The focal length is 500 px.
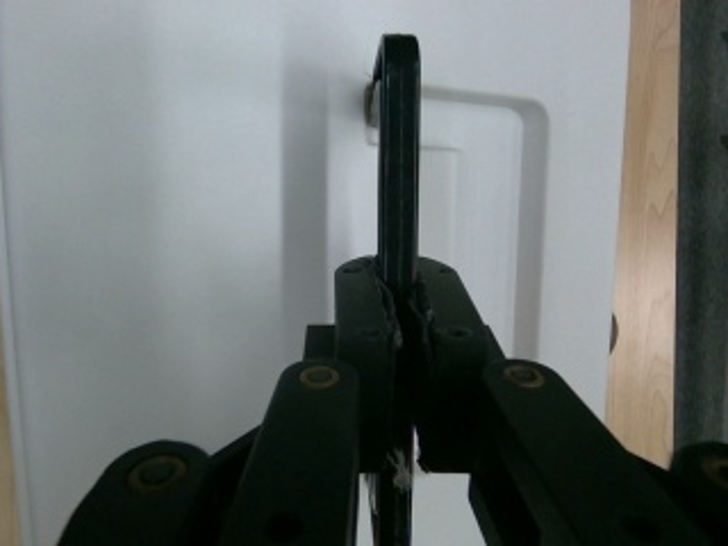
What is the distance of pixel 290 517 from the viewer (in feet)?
0.162

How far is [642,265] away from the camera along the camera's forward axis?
0.388 metres

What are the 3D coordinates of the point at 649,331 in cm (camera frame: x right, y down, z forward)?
(22.6, 4.6, 39.5)

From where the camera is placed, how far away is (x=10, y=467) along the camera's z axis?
0.832 feet

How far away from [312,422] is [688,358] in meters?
1.482

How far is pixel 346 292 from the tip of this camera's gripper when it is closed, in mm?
21

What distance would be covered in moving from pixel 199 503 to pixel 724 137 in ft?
5.148

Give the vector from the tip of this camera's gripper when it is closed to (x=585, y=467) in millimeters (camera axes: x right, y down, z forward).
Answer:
(19, 15, -57)

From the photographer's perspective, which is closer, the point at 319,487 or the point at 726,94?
the point at 319,487

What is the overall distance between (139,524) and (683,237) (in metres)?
1.443

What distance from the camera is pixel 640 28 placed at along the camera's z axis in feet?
1.216

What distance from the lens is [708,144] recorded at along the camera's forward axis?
4.082 feet

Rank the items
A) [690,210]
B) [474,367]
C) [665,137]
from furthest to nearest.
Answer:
[690,210] → [665,137] → [474,367]

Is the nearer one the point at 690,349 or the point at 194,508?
the point at 194,508

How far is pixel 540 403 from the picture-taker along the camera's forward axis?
67mm

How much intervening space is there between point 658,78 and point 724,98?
114.3 cm

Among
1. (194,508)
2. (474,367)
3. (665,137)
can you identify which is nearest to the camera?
(194,508)

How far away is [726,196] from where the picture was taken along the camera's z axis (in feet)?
4.194

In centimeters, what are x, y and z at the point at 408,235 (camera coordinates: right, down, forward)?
(0.8, -0.7, 9.6)

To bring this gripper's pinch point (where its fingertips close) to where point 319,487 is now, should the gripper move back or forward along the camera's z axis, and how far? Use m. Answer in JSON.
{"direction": "back", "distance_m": 0.060}

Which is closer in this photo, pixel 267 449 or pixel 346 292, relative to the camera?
pixel 267 449

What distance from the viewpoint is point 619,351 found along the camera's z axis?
1.267ft

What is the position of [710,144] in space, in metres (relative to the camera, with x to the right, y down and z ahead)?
(0.867, -0.322, 1.248)

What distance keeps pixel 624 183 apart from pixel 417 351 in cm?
35.4

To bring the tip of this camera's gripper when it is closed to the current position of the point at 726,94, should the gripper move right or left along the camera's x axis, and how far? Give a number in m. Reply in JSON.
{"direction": "right", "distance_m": 0.904}

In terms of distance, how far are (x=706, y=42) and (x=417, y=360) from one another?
1.509 meters

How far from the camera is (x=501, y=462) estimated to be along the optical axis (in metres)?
0.069
